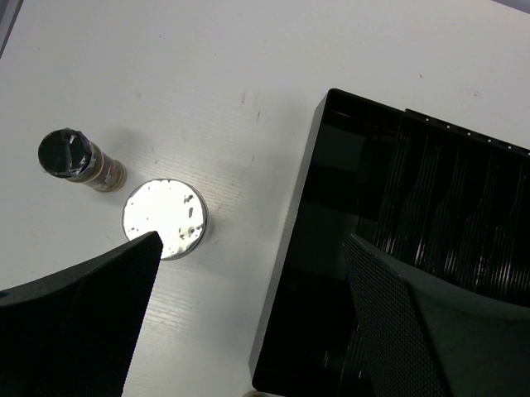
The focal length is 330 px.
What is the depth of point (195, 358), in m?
0.353
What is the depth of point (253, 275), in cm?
36.9
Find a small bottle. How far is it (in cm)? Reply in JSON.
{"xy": [69, 156], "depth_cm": 25.8}
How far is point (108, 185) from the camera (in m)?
0.334
